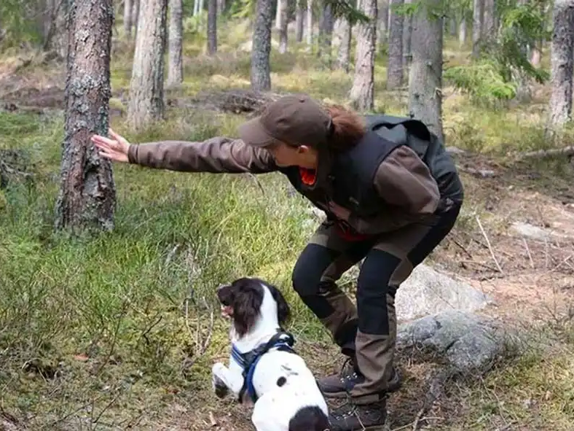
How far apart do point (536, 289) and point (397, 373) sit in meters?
2.55

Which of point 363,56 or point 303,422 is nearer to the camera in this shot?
point 303,422

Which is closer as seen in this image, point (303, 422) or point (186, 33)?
point (303, 422)

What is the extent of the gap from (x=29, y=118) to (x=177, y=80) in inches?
377

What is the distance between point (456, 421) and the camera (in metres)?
4.19

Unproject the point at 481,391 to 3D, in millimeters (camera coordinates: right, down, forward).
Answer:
(1116, 1010, 4412)

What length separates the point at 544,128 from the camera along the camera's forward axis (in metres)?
14.2

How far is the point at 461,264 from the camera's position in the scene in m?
7.27

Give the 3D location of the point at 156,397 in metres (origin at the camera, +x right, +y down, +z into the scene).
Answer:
(-0.69, 0.97, 4.13)

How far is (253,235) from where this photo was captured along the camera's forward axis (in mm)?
6080

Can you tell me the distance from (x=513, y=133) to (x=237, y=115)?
505cm

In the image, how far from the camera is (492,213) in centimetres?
921

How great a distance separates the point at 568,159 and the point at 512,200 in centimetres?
318

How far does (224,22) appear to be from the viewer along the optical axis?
4296 cm

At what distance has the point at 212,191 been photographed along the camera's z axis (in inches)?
269

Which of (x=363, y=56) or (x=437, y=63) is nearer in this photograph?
(x=437, y=63)

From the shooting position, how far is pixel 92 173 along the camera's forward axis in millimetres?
5730

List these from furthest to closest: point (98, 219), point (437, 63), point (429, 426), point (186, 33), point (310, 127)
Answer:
point (186, 33)
point (437, 63)
point (98, 219)
point (429, 426)
point (310, 127)

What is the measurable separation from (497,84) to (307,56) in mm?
21185

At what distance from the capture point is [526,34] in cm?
1164

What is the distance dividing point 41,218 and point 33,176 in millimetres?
1412

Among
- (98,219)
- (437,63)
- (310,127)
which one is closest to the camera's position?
(310,127)

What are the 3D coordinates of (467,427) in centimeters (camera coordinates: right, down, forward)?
(97, 114, 412)
